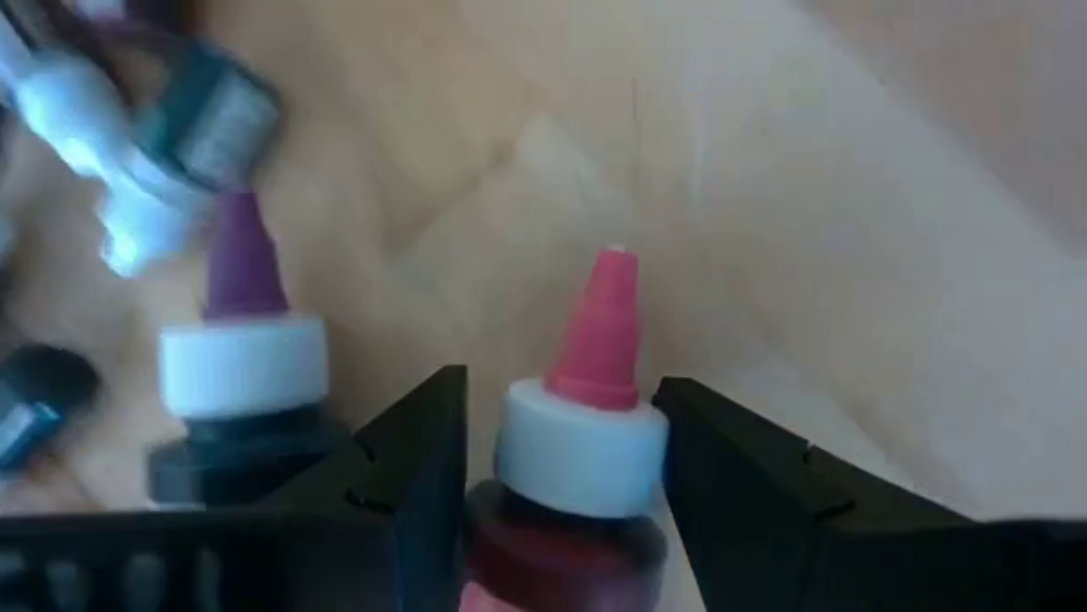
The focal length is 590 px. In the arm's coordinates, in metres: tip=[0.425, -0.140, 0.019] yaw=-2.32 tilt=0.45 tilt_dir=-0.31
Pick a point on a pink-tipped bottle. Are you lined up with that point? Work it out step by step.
Pink-tipped bottle: at (585, 405)
Spot straight below the gripper: (568, 394)
Gap right in the picture ≈ 0.006 m
Gap up in the picture ≈ 0.001 m
Picture right, in the arm's axes = (cos(yaw), sin(yaw)) = (cos(-2.32), sin(-2.32)) = (-0.681, -0.732)
Picture up, in the arm's axes = (-sin(yaw), cos(yaw)) = (0.732, -0.681)
Move = gap right × picture right + gap up × picture up = 0.006 × (-0.681, -0.732) + 0.001 × (0.732, -0.681) = (-0.003, -0.005) m
Target = tip + move = (0.425, -0.140) + (-0.003, -0.005) = (0.422, -0.145) m
Length of the move = √((-0.003)² + (-0.005)²) = 0.006 m
Lined up (within 0.02 m)? 0.006 < 0.02, so yes
